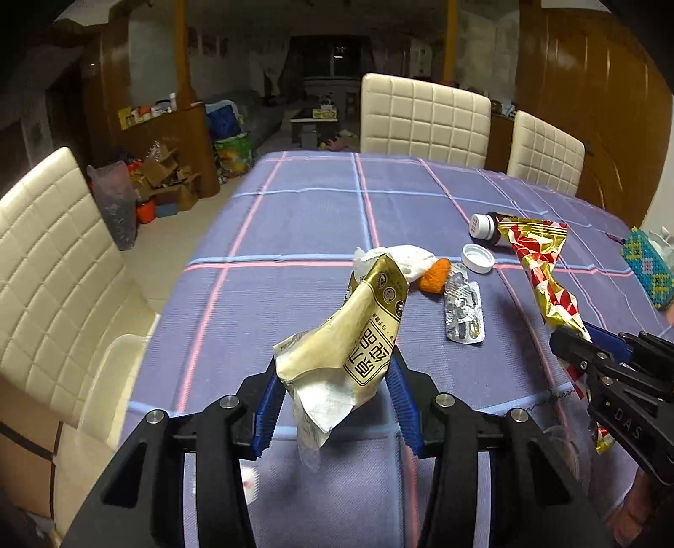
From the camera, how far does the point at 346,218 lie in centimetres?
31.8

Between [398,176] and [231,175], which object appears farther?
[231,175]

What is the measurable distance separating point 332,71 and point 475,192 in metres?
5.959

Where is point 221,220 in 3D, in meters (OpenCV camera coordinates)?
(-0.157, -0.090, 0.320)

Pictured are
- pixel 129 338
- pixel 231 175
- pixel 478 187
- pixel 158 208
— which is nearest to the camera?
pixel 129 338

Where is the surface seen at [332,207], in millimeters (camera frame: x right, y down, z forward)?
(-7, -107, 339)

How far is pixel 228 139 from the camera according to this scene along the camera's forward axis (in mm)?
2051

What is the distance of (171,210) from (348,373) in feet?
7.661

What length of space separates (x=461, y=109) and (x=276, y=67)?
564.0 centimetres

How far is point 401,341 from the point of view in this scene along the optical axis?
196 mm

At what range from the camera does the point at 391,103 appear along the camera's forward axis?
0.547 meters

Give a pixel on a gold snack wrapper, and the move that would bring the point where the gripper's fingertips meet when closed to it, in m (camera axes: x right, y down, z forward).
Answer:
(358, 337), offset (0.009, -0.014, -0.030)

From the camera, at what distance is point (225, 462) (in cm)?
4.9

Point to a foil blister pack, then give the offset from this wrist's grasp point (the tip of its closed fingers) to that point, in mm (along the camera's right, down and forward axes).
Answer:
(464, 312), offset (102, -14, 59)

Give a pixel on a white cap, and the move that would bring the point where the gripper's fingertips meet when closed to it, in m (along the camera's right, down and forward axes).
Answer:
(477,258), offset (0.160, -0.066, 0.132)

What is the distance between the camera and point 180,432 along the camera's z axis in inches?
2.41

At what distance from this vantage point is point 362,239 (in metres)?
0.289

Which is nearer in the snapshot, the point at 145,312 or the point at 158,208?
the point at 145,312

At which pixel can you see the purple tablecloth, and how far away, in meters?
(295,236), 0.290 meters

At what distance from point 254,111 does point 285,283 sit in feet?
15.734

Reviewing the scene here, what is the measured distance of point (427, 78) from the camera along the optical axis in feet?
9.608
